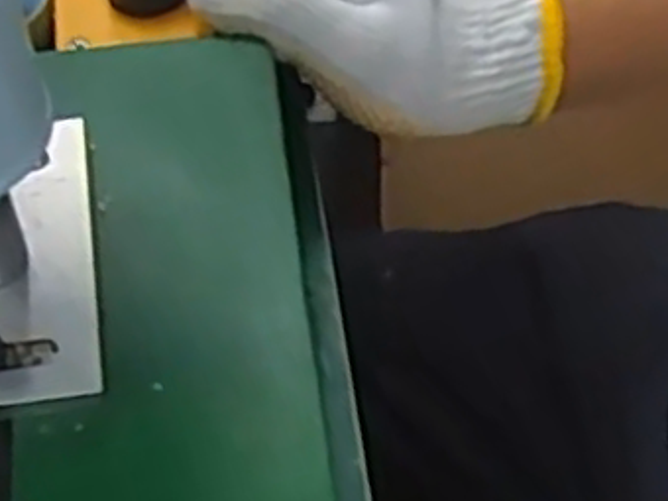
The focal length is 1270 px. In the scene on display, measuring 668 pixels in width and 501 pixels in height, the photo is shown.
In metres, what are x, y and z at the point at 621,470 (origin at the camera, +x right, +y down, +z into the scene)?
(0.140, 0.107, 0.630)

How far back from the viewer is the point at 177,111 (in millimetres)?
409

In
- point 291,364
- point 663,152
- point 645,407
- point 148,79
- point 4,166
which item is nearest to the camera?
point 4,166

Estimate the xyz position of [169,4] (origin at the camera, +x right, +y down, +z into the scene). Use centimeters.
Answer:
(-5.7, -8.6, 44.3)

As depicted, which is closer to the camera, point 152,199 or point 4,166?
point 4,166

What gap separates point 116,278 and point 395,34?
0.135 metres

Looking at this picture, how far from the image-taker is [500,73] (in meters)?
0.470

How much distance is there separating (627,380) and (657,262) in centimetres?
6.6

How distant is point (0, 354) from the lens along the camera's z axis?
1.122ft

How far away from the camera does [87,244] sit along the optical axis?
0.369 metres

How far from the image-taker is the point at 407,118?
461mm

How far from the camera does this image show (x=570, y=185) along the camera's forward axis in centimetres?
75.0

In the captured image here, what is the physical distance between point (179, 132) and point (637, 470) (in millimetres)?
330

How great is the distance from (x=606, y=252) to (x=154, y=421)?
1.247ft

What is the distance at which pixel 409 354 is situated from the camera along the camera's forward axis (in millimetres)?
648

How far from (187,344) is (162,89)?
9.7 cm

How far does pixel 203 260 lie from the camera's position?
0.379 metres

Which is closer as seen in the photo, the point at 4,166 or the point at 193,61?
the point at 4,166

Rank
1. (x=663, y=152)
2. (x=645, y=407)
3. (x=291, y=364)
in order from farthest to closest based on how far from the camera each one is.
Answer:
(x=663, y=152) → (x=645, y=407) → (x=291, y=364)

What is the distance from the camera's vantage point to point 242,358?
36.0 centimetres

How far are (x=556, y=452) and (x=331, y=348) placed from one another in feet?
0.776

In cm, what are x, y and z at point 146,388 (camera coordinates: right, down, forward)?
(-5.2, 3.8, 34.8)

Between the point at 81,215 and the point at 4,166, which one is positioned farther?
the point at 81,215
